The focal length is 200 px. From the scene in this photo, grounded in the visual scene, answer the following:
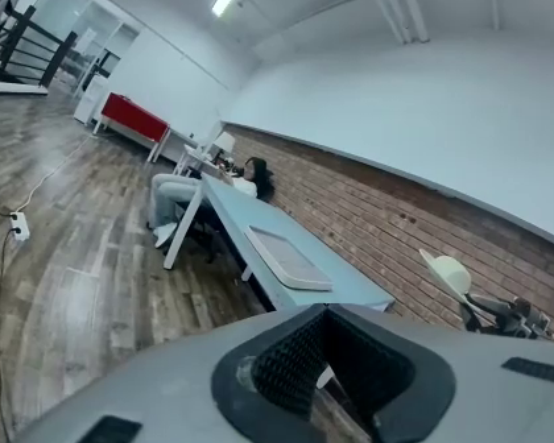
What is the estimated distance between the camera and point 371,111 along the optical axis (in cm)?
131.9

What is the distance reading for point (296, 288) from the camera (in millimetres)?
537

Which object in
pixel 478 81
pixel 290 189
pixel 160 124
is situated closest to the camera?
pixel 478 81

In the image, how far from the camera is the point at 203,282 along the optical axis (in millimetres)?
1579

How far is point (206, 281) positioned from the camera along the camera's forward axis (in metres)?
1.621

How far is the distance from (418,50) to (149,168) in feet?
13.356

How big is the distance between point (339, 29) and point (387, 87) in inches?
63.39

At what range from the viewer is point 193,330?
1.118m

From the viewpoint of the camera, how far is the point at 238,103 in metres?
3.776

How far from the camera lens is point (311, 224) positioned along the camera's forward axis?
5.255ft

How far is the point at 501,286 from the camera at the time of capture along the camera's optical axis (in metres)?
0.575

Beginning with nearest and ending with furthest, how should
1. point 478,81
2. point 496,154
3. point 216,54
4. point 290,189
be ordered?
1. point 496,154
2. point 478,81
3. point 290,189
4. point 216,54

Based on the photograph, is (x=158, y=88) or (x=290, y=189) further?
(x=158, y=88)

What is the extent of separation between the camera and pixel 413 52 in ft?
3.771

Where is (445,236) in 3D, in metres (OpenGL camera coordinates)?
(0.920, -0.100, -0.860)

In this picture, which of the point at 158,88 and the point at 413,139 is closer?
the point at 413,139

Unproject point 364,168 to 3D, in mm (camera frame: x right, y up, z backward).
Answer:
(662, 412, -1388)

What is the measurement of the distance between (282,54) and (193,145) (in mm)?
2608

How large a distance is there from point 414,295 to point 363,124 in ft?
4.179

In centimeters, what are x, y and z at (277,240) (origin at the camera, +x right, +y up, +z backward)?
(0.2, -8.0, -84.2)

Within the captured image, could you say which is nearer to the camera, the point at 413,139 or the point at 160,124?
the point at 413,139

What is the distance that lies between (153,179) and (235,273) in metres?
1.112

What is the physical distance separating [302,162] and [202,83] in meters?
3.507
